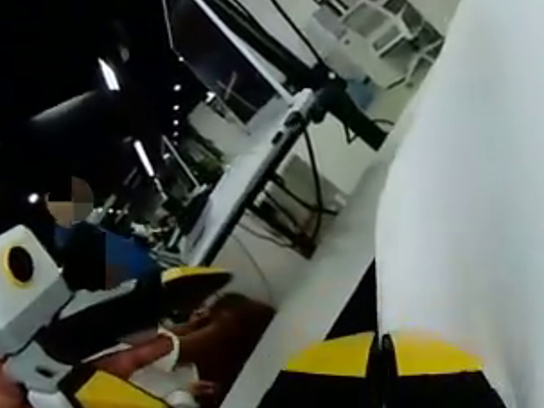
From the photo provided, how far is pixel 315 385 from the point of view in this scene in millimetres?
86

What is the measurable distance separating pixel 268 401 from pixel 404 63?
132.12 inches

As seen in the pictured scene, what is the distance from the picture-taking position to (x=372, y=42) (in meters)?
3.001

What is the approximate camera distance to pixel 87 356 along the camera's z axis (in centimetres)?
23.6

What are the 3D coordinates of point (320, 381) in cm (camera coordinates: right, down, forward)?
(1.0, 4.4, 8.7)

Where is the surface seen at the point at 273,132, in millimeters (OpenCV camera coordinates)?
(1, -77, 410)

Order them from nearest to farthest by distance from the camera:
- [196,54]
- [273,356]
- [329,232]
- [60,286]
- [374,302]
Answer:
[60,286]
[374,302]
[273,356]
[329,232]
[196,54]

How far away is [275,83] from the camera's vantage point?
1.303ft

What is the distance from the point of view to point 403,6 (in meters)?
2.591

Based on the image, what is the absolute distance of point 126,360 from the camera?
24.1 cm

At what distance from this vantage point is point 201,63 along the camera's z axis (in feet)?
1.907

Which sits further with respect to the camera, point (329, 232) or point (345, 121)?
point (345, 121)

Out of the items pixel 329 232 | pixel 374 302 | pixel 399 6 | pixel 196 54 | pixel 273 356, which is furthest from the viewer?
pixel 399 6

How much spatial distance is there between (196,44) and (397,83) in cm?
308.8

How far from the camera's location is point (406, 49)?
112.56 inches

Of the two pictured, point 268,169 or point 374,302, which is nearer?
point 374,302

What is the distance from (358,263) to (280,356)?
129 millimetres

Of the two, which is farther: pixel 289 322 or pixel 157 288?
pixel 289 322

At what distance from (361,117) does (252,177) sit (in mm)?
251

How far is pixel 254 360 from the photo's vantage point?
1.415 feet

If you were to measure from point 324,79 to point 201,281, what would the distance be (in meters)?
0.388

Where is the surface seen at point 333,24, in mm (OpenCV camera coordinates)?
(534, -1762, 3411)

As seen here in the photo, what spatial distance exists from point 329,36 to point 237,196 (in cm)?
349.7
